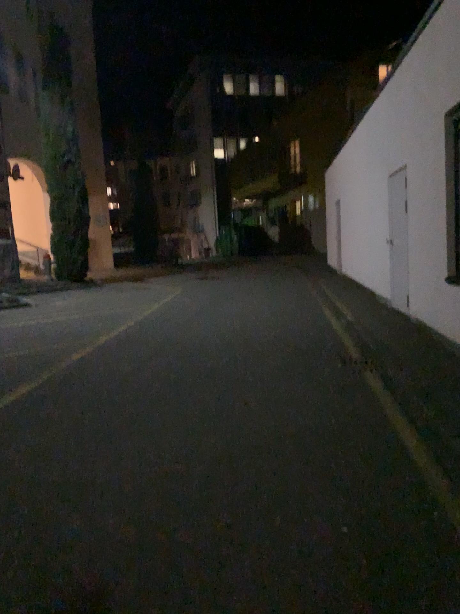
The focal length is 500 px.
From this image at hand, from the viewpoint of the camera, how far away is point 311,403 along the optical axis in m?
4.13

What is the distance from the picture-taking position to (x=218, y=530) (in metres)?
2.42

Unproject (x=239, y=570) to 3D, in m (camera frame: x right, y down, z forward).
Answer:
(0.05, 1.15, 2.14)

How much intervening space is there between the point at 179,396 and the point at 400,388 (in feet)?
6.29

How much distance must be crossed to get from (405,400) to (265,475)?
5.52 feet

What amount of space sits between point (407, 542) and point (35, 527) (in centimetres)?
178

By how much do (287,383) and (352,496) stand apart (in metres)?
2.00

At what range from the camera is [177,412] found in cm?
400

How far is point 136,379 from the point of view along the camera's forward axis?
16.4 ft

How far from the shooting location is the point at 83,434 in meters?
3.62

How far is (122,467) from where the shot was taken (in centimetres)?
309

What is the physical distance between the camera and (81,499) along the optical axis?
9.01 ft

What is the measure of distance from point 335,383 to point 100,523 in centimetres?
266

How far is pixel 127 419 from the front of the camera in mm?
3875

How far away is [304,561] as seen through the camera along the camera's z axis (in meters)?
2.19

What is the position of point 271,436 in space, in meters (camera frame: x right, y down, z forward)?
(0.29, 0.94, 3.49)

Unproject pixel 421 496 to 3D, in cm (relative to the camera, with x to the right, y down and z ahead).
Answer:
(102, 104, 268)
